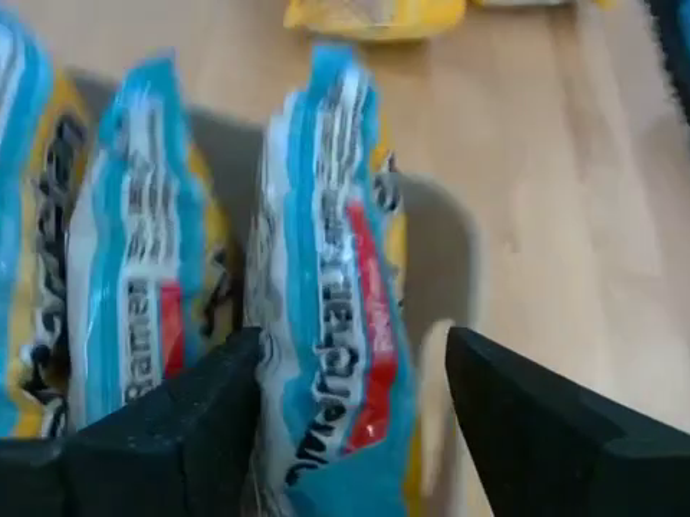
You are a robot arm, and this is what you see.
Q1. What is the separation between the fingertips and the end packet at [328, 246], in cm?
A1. Approximately 2.7 cm.

